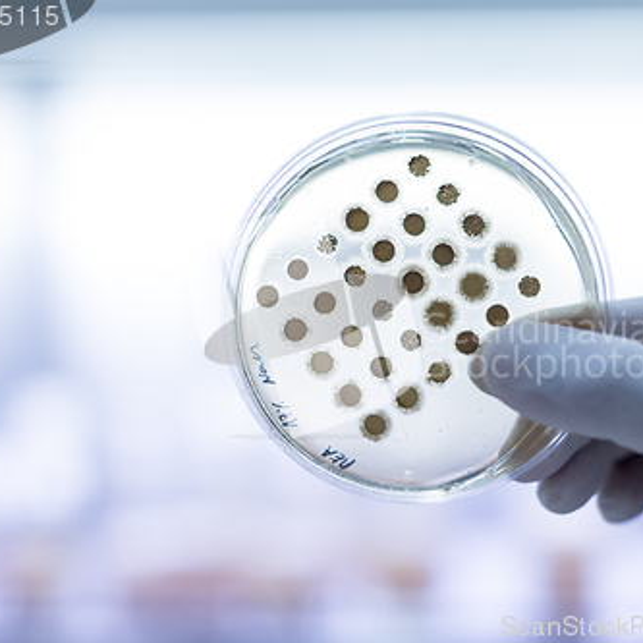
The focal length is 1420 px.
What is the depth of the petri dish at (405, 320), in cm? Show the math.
Endpoints: (230, 297), (609, 297)
Actual size ≈ 8.4 cm
Size in pixels = 609 − 230 = 379 px
Depth = focal length × actual size ÷ size in pixels = 1420 × 8.4 ÷ 379 = 31.5 cm
